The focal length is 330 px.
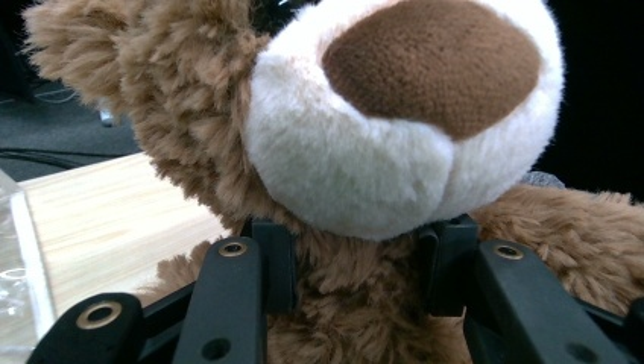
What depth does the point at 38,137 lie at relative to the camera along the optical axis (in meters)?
1.365

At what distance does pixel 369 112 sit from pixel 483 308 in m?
0.049

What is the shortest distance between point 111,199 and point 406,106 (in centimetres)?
34.9

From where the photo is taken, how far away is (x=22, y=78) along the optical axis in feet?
4.730

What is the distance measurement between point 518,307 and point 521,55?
0.046 metres

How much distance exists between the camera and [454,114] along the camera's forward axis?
0.062 m

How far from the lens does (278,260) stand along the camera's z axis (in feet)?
0.259

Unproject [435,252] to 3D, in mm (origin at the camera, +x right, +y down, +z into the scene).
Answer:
(27, 17, 78)

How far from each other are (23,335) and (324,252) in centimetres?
26.4

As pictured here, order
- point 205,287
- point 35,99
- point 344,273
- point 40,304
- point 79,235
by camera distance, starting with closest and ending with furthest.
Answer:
point 205,287, point 344,273, point 40,304, point 79,235, point 35,99

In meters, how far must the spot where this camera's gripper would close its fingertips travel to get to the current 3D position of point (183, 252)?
0.226

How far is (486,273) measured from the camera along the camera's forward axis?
6.7 centimetres

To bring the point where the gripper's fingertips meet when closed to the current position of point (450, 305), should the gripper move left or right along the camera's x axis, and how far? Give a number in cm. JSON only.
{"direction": "right", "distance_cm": 2.2}

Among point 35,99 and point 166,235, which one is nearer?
point 166,235

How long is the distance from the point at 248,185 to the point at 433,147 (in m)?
0.043

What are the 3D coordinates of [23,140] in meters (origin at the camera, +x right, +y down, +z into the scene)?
(-1.219, -0.171, 1.338)

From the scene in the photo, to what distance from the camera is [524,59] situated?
62 millimetres

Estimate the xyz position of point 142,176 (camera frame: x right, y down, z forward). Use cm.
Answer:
(-19.5, -0.6, 35.6)

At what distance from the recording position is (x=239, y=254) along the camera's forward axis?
0.071m

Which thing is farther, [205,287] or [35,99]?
[35,99]

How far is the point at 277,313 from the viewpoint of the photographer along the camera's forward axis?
0.267 ft

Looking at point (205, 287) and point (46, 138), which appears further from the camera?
point (46, 138)

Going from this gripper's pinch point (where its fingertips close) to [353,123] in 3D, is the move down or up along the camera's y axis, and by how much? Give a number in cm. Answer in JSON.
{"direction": "up", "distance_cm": 1.9}

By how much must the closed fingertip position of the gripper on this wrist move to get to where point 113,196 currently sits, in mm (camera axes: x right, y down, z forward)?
(-219, 7, 216)

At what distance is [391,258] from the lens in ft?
0.279

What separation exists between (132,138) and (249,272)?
1.599 meters

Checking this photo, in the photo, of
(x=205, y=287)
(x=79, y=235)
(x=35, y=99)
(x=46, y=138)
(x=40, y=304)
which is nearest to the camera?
(x=205, y=287)
